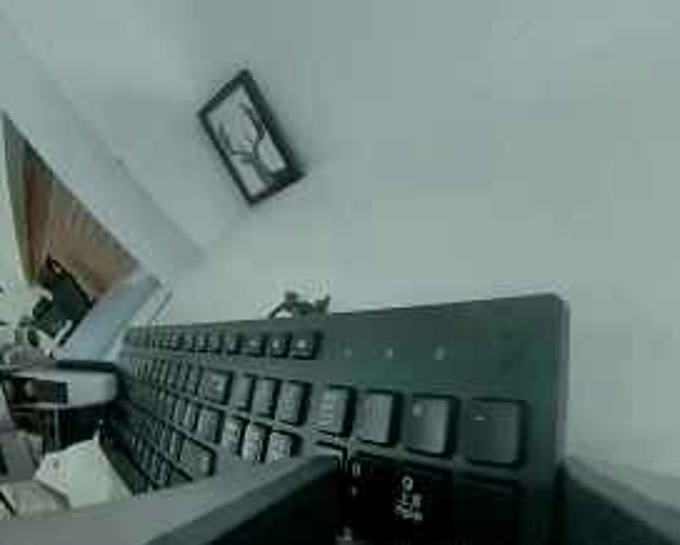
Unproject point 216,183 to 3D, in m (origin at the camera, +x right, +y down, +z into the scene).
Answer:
(-0.236, -0.165, 0.723)

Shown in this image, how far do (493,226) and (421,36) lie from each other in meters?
0.31

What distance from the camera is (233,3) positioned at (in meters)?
0.50

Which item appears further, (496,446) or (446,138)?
(446,138)

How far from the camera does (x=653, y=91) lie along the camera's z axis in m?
0.21

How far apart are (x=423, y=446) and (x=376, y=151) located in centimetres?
45.6

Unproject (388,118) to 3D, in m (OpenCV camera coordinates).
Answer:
(0.062, -0.220, 0.516)

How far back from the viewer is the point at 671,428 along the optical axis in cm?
8.9

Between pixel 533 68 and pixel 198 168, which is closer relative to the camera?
pixel 533 68

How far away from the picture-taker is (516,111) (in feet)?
1.09

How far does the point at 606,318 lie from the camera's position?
5.19 inches

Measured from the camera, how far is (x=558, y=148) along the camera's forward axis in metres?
0.24

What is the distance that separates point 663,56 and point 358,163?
1.255 ft

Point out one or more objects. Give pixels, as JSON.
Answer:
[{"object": "keyboard", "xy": [326, 378]}]

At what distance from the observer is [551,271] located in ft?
0.56

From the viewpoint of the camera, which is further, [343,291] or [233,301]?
[233,301]

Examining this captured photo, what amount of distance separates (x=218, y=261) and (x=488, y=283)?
0.50 meters

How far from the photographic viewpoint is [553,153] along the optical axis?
0.779 ft
